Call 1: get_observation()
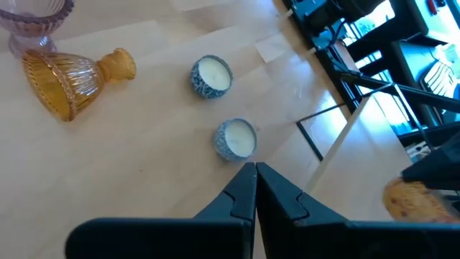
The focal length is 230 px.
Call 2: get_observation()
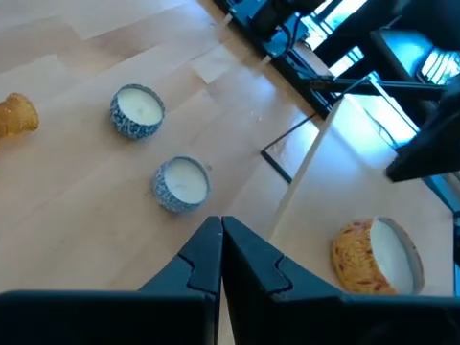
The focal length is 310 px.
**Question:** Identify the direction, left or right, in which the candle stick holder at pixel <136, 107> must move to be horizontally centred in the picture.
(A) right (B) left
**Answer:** A

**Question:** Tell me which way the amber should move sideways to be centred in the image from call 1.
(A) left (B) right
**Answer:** B

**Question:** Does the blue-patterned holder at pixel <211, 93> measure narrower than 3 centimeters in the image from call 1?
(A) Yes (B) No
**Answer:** B

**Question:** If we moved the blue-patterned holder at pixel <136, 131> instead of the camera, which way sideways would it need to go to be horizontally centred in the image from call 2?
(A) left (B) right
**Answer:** B

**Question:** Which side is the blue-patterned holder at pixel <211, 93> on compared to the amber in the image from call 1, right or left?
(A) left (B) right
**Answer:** B

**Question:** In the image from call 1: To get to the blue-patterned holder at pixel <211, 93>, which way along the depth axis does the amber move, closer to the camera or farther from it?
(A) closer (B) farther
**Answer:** B

